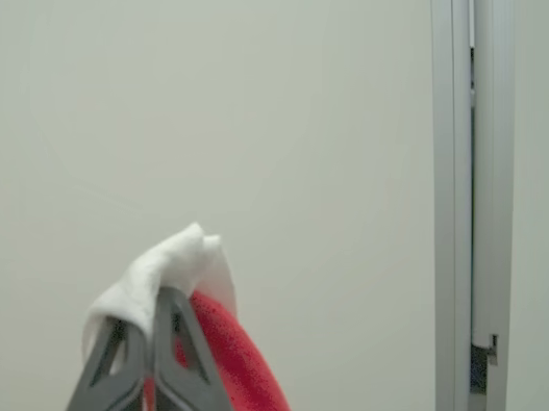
what depth is point (131, 241) at
[cm] Answer: 65.2
In terms of distance from the camera, by what margin does point (174, 109) exceed point (476, 17), in cm? Answer: 9.5
In this picture, how far from the camera is point (408, 158), in cm? Answer: 56.0
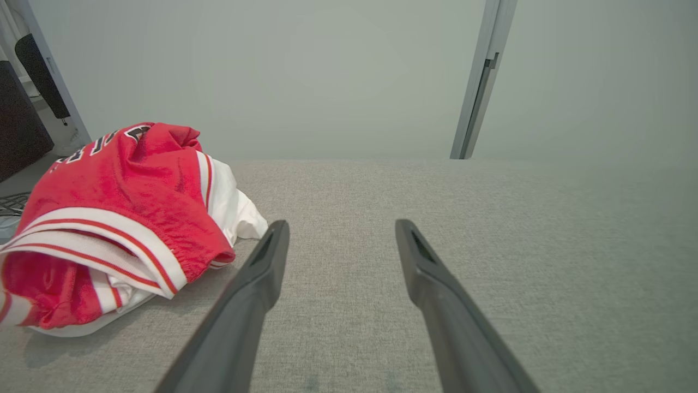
what depth is point (347, 39) at
[cm] Answer: 55.3
In terms of distance from the camera, by what margin does point (475, 118) exceed point (565, 299), in cm? Answer: 46.2
In this picture, how far from the camera is point (408, 166), in cm? Answer: 41.3
